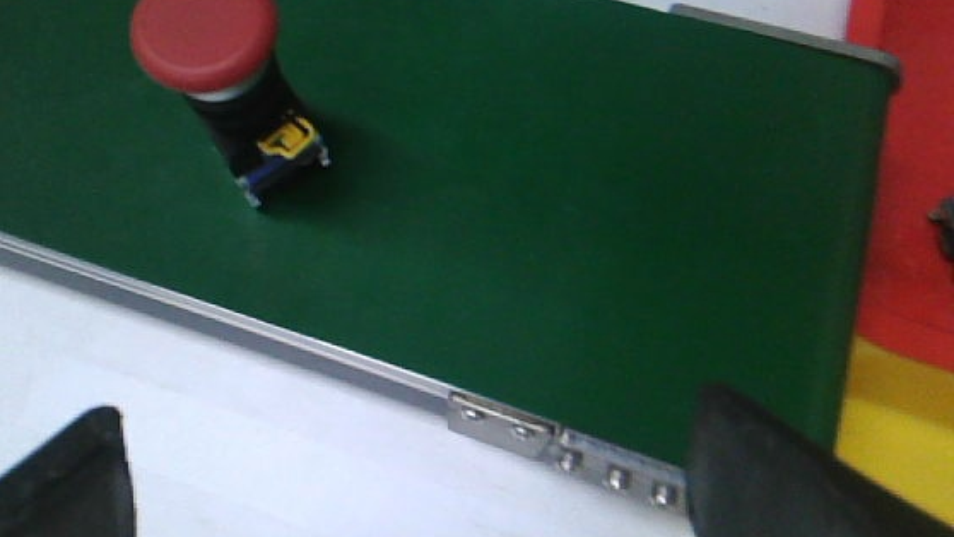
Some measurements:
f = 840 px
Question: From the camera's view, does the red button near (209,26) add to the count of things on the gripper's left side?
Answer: yes

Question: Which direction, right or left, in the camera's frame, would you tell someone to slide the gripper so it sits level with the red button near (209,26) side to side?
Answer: left

